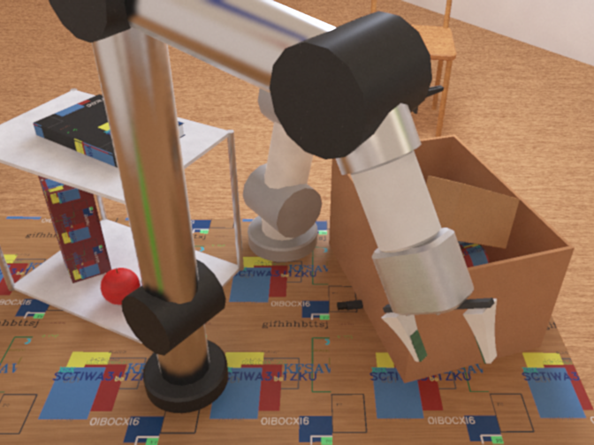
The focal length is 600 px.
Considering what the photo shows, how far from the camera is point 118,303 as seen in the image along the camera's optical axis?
107.6 centimetres

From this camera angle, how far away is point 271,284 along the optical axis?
115.0 cm

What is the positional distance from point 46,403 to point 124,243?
1.277 feet

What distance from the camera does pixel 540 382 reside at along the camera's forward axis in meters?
0.952

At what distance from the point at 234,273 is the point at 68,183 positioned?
386 mm

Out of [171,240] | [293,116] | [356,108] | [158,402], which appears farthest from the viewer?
[158,402]

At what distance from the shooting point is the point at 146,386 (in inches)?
36.27

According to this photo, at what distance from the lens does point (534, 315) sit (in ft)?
3.135

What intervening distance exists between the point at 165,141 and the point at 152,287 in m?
0.217

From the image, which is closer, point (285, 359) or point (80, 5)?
point (80, 5)

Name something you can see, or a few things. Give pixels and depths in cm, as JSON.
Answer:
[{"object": "box", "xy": [77, 230], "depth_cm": 109.3}, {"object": "plug", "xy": [350, 305], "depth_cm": 108.5}]

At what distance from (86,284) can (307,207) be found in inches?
17.25

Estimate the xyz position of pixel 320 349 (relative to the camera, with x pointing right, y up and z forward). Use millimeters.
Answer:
(40, -216, 1017)

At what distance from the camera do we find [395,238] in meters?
0.512

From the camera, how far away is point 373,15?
20.35 inches

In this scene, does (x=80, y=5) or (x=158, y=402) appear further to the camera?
(x=158, y=402)

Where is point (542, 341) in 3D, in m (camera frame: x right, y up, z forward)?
(0.422, -0.205, 1.006)

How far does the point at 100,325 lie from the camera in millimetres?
1066
